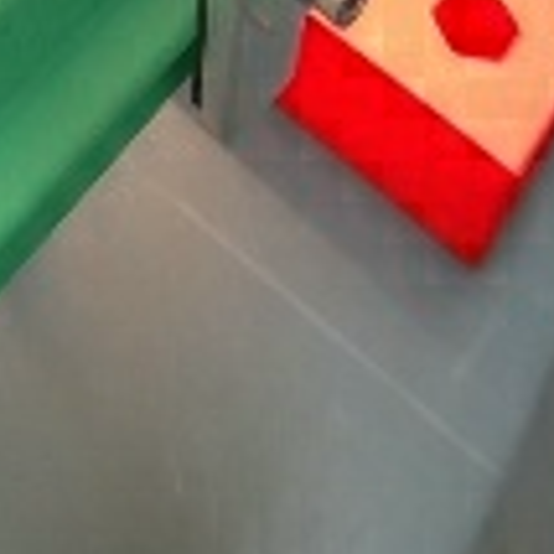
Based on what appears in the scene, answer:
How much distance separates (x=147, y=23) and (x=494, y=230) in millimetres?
238

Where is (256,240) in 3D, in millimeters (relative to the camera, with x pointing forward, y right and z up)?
(349, -9, 12)

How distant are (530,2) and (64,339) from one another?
0.723 feet

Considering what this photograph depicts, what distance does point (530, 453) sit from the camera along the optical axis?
314 millimetres

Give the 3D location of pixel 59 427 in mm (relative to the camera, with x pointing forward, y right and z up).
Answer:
(301, -82, -43)

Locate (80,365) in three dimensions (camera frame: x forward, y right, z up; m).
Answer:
(0.313, -0.077, -0.026)

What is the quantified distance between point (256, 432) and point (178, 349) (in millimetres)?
38

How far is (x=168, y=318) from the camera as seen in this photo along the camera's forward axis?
1.074 ft

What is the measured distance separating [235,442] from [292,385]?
29mm

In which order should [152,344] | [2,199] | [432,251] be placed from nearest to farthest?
[2,199]
[152,344]
[432,251]

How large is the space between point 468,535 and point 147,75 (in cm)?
22.1

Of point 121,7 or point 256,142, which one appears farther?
point 256,142

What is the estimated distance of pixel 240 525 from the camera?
0.977 feet

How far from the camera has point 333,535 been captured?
0.989 feet

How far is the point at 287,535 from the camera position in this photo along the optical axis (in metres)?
0.30

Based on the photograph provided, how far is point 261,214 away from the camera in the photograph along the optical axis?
355mm

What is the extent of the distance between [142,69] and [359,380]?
0.702 ft

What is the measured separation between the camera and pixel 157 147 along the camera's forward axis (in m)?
0.36

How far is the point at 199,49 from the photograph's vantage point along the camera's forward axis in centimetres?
12.8

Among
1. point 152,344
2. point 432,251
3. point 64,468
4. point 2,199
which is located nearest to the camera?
point 2,199

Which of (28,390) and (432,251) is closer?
(28,390)

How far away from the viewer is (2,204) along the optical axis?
0.383 feet

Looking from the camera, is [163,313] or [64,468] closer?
[64,468]
